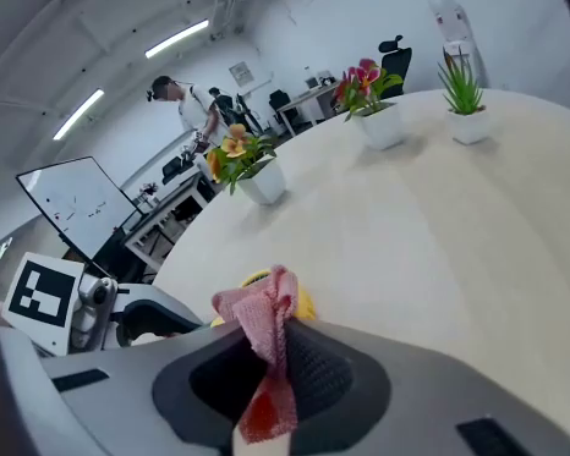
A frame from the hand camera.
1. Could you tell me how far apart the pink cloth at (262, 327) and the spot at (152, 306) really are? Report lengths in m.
I get 0.159m.
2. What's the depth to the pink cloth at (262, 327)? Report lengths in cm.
That's 8.9cm.
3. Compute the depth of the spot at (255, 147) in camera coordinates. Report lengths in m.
About 0.303m.
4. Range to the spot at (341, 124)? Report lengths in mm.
Close to 533mm.
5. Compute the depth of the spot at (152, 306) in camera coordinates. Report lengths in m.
It's 0.167m away.
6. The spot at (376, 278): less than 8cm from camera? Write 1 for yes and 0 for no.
0
